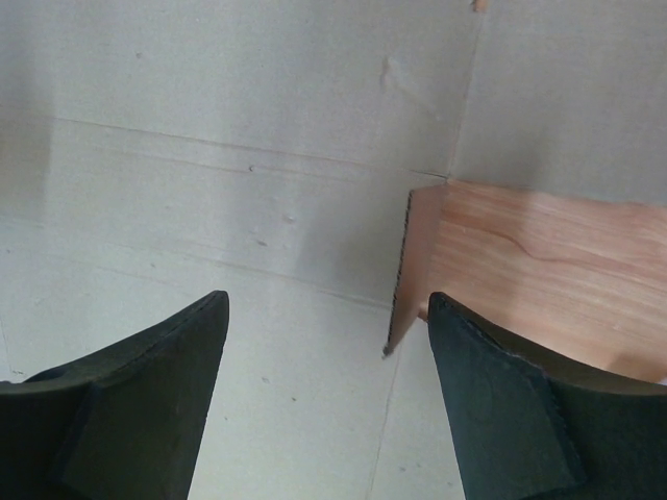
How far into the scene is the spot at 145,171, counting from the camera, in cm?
20.1

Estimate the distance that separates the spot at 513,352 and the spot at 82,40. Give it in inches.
8.8

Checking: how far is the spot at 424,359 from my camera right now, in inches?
7.5

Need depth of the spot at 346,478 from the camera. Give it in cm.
22.2

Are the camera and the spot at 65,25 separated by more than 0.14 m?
Yep

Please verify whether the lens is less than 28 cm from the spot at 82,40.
Yep

